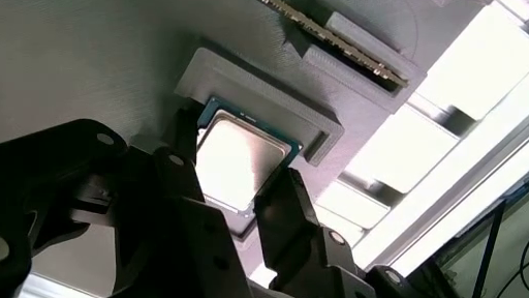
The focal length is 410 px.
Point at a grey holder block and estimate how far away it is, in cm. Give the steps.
Position in the image: (212, 75)
Opposite edges: (188, 65), (335, 143)
Size in the image = √((335 − 188)² + (143 − 65)²) = 166 px
Actual size ≈ 5.8 cm
Distance from the camera = focal length × actual size ÷ size in the image = 410 × 5.8 ÷ 166 = 14.3 cm
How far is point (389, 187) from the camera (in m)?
0.18
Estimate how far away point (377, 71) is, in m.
0.12
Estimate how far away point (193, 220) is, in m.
0.09
